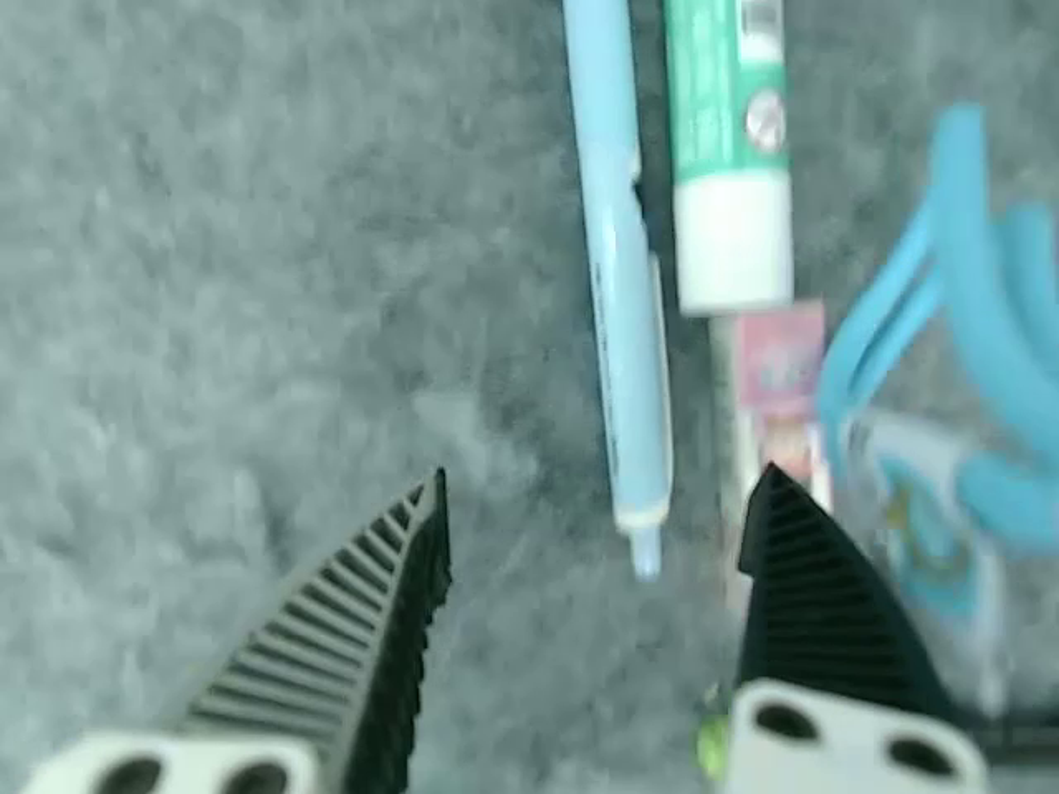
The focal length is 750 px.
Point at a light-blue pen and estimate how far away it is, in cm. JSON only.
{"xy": [621, 298], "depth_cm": 13.3}
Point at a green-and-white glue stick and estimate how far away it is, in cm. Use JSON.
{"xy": [728, 149], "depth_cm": 12.5}
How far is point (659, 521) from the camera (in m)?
0.139
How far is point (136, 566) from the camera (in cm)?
13.3
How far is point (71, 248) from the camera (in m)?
0.128
